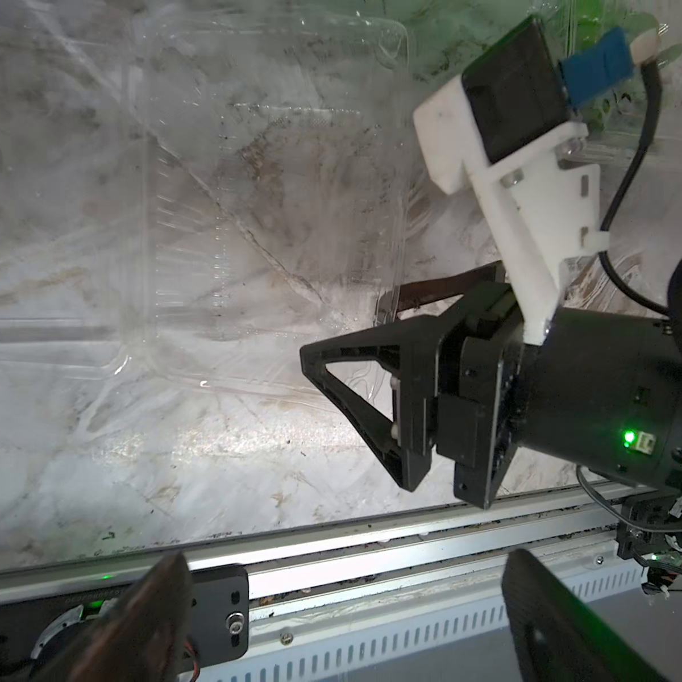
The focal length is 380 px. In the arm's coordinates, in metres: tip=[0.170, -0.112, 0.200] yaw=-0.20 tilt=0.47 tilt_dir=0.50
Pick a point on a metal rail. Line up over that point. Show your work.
Metal rail: pixel (342, 549)
Going straight down, the gripper lands at: (252, 382)
Offset right in the picture ≈ 0.068 m
Offset up in the picture ≈ -0.142 m
Picture right, in the arm's axes = (cos(yaw), sin(yaw)) = (cos(-0.20), sin(-0.20)) = (0.980, -0.199)
Picture up, in the arm's axes = (-sin(yaw), cos(yaw)) = (0.199, 0.980)
Move = offset right * picture right + offset up * picture up = 0.068 * (0.980, -0.199) + (-0.142) * (0.199, 0.980) = (0.038, -0.153) m
Goal = tip + move = (0.170, -0.112) + (0.038, -0.153) = (0.208, -0.265) m
Distance to move = sqrt(0.038^2 + (-0.153)^2) = 0.158 m
Lined up before the move (within 0.02 m)? 0.158 >= 0.02, so no
